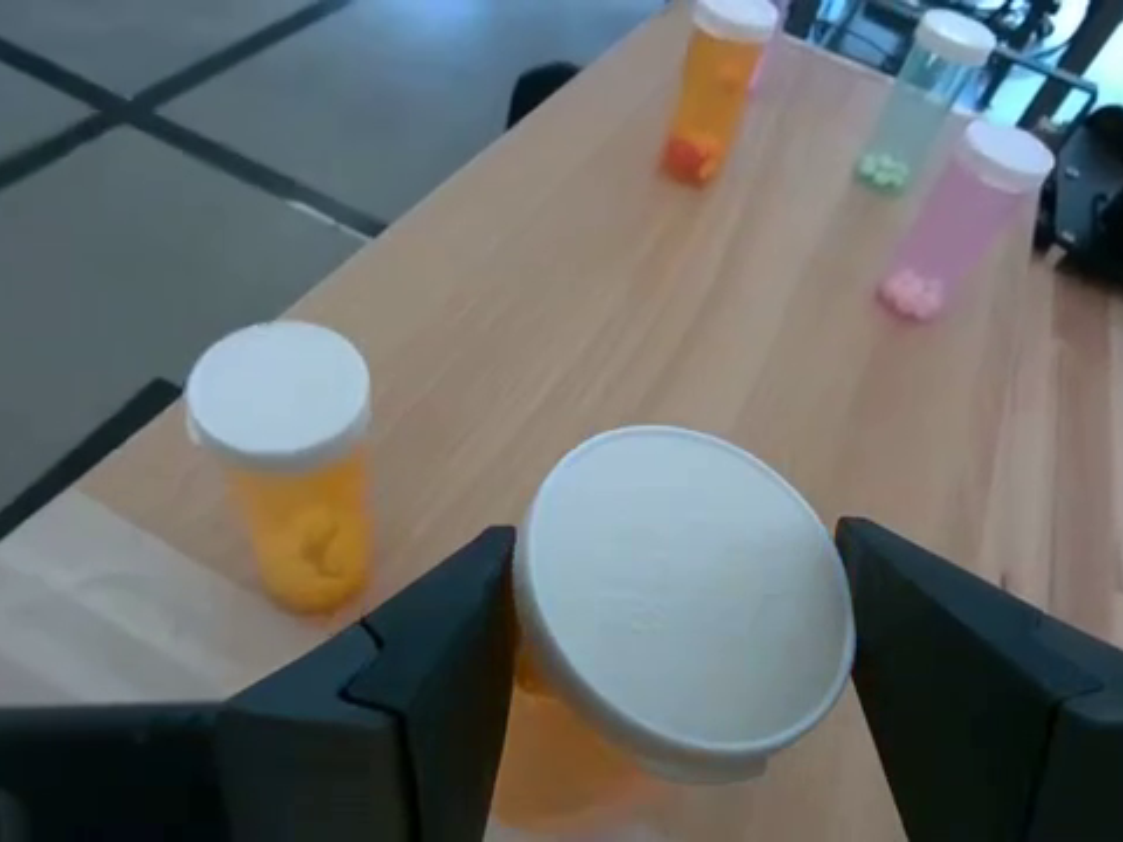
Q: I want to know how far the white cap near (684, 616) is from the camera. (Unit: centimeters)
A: 9.2
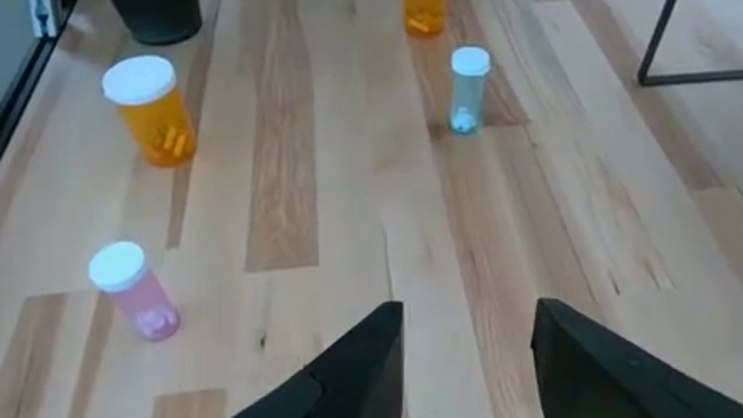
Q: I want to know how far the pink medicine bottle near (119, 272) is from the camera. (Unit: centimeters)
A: 26.3
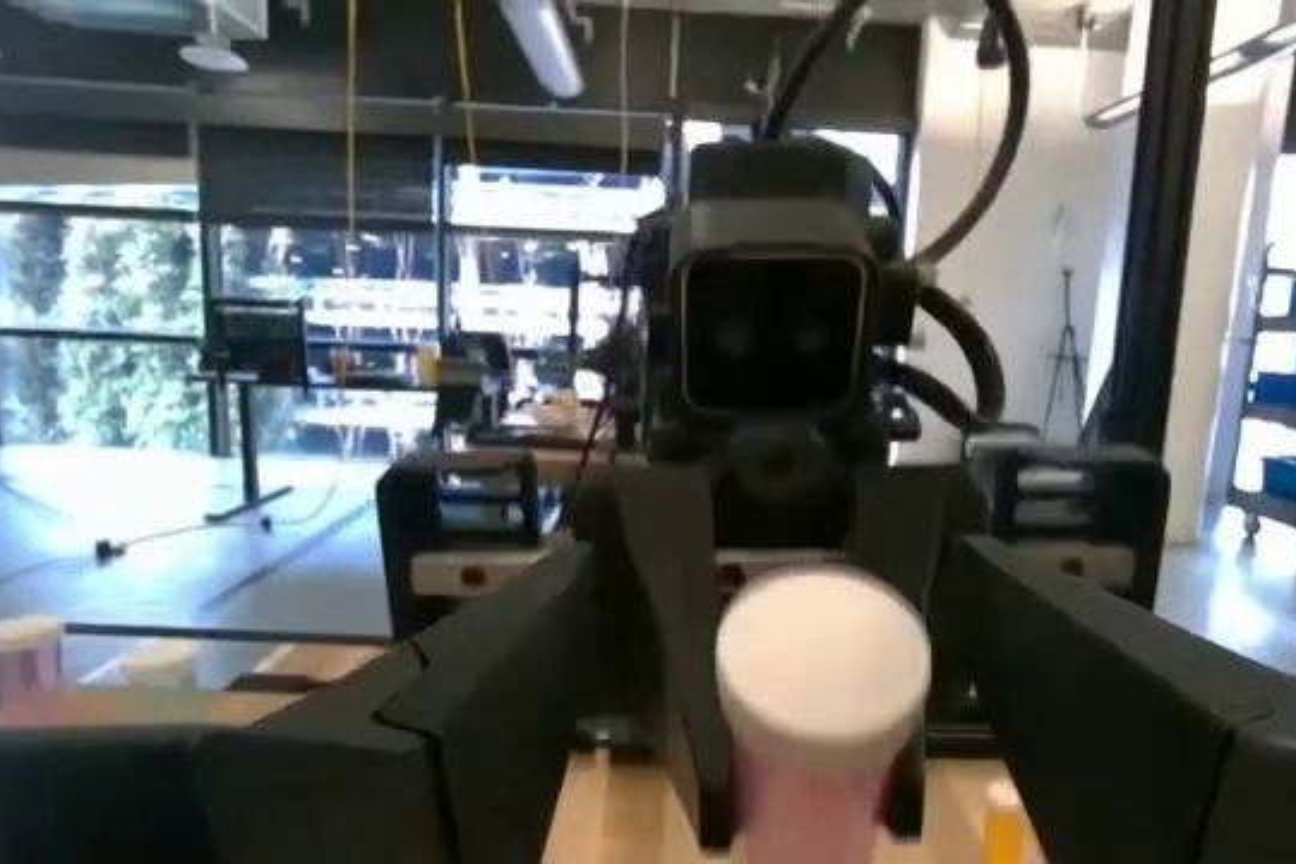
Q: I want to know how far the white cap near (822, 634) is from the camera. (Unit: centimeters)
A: 9.6
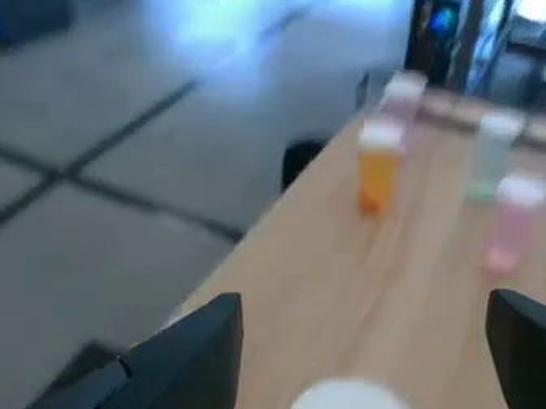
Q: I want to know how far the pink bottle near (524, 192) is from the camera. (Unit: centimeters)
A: 29.7
